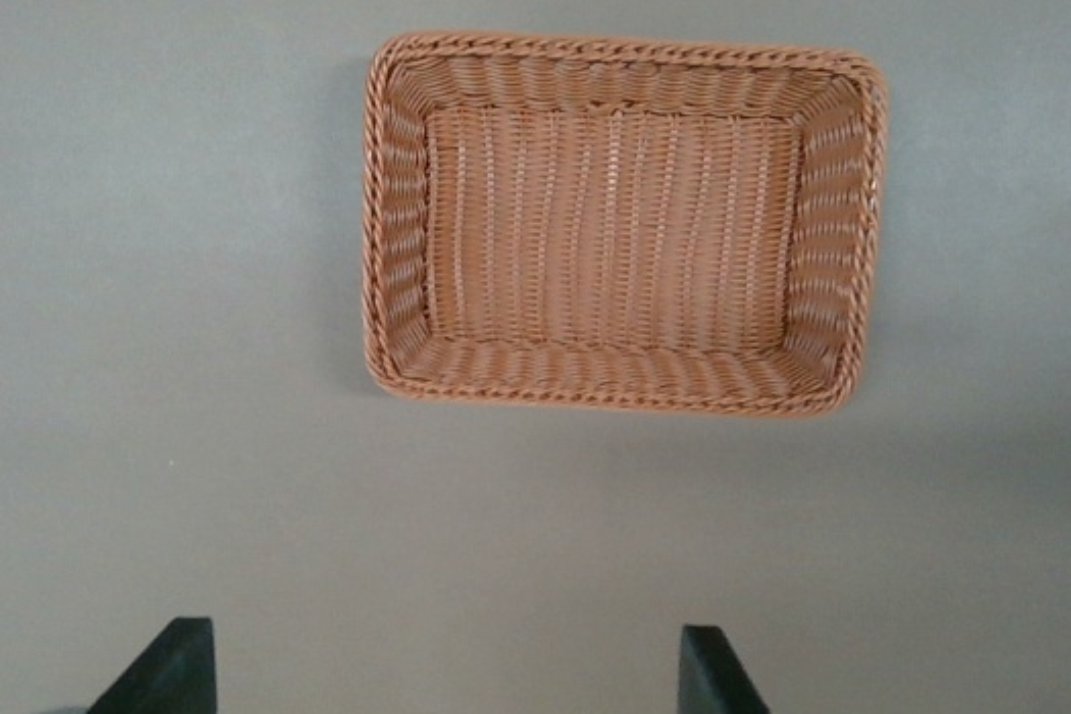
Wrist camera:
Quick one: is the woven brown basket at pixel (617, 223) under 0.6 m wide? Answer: yes
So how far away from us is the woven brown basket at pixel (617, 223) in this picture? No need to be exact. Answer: 0.59 m
